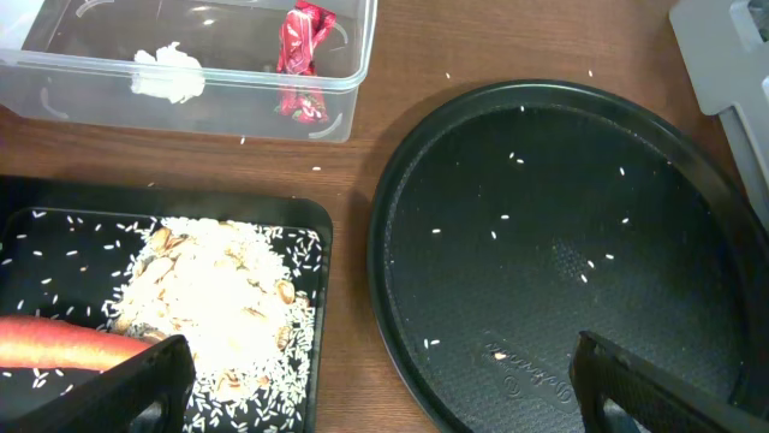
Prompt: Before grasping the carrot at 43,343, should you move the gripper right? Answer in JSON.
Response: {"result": false}

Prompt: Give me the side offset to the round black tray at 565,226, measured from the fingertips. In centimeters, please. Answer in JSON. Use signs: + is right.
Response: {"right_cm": 16.4}

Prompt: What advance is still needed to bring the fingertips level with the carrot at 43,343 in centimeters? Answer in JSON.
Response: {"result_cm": 11.9}

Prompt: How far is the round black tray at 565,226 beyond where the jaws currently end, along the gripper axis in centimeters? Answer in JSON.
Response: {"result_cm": 24.4}

